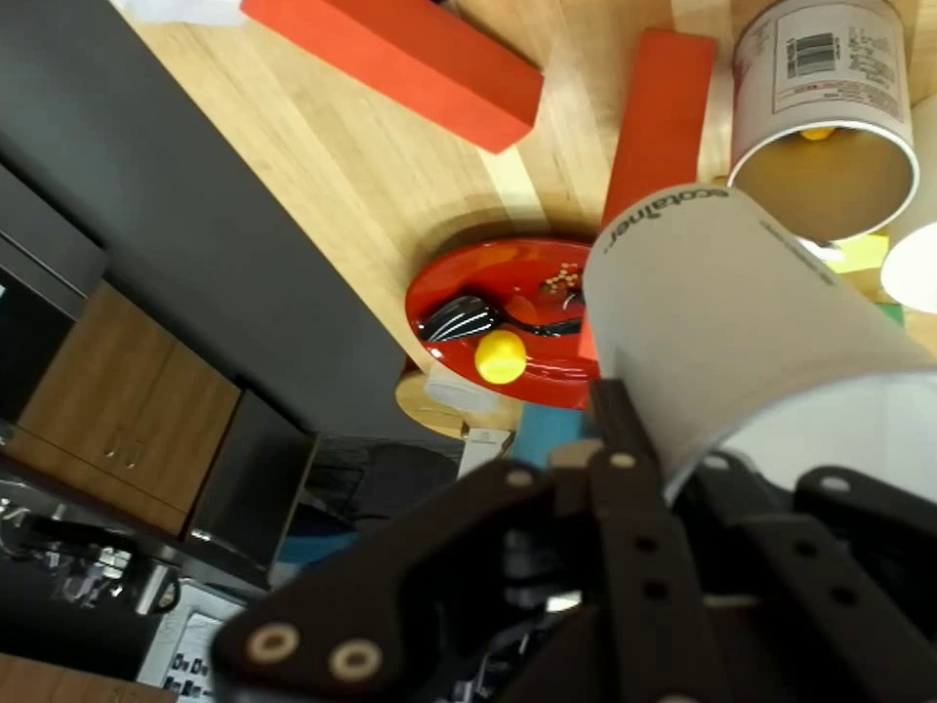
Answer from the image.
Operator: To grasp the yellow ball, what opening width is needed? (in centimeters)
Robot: 4.5 cm
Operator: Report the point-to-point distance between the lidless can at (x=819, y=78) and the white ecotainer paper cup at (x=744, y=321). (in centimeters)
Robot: 20.2 cm
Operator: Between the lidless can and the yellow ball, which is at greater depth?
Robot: the yellow ball
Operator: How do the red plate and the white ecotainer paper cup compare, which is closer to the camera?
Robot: the white ecotainer paper cup
